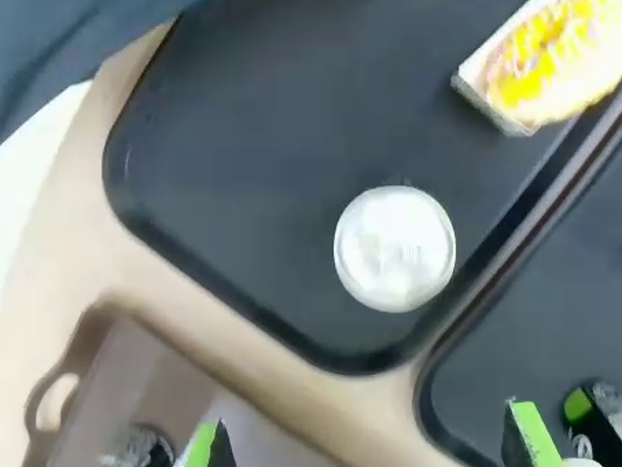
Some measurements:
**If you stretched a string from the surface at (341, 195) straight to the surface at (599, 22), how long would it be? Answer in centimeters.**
19.0 cm

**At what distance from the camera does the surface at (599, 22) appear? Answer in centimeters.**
19.7 cm

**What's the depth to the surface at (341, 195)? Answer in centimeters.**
32.4 cm

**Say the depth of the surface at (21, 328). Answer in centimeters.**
39.2 cm

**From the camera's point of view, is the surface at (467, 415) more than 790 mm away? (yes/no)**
No

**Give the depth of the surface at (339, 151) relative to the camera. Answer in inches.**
12.5 in

